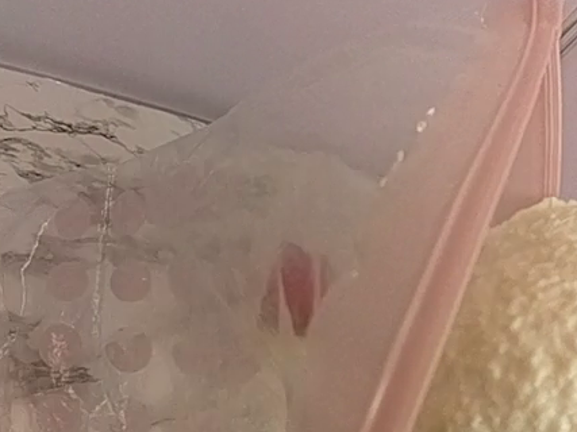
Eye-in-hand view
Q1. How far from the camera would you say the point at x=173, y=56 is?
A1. Somewhere near 0.495 metres.

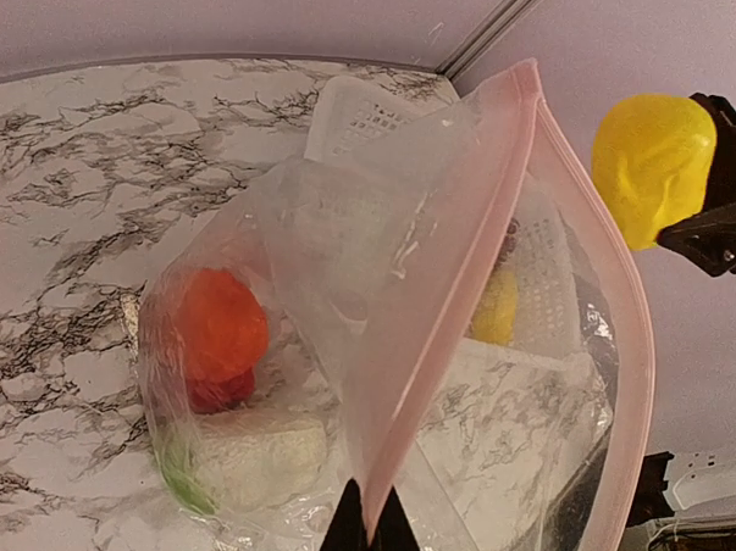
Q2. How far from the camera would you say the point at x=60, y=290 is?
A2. Somewhere near 0.277 metres.

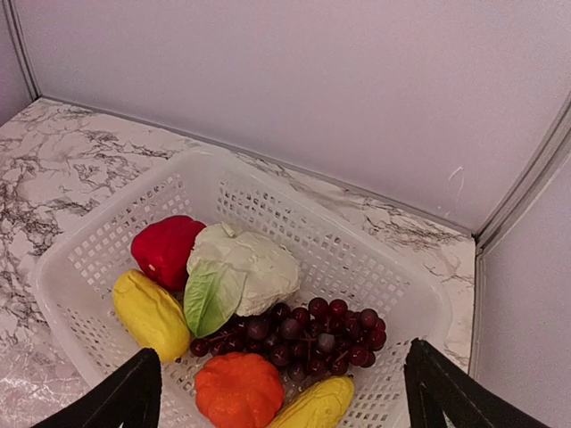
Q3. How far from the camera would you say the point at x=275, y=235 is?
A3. Somewhere near 0.353 metres.

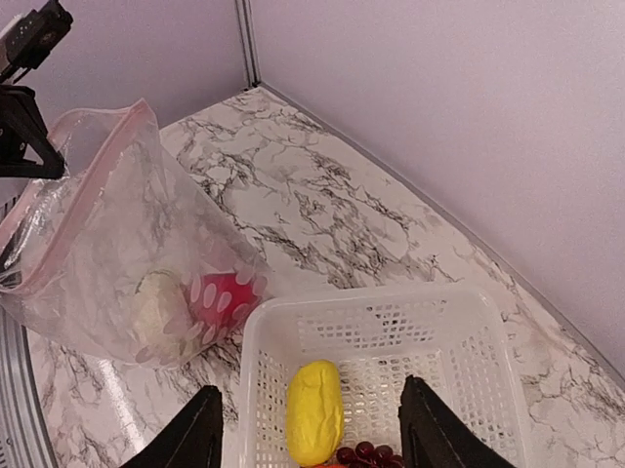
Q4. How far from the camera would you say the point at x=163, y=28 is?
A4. Somewhere near 0.659 metres.

